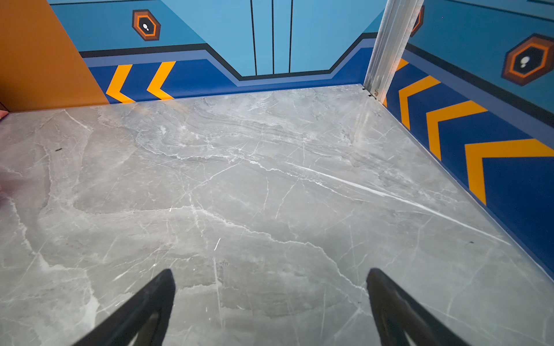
What's the distance to the point at x=61, y=27 from the camera position? Round it.
33cm
quick check: the point at x=98, y=84 or the point at x=64, y=142 closer to cam?
the point at x=64, y=142
Q: distance between the point at x=98, y=84 and the point at x=386, y=152? Round it.
55cm
Along the viewing direction, how far away is the point at x=232, y=269? Round it.
18cm
Looking at this photo, what's the depth of the point at x=487, y=164? Round it.
26cm
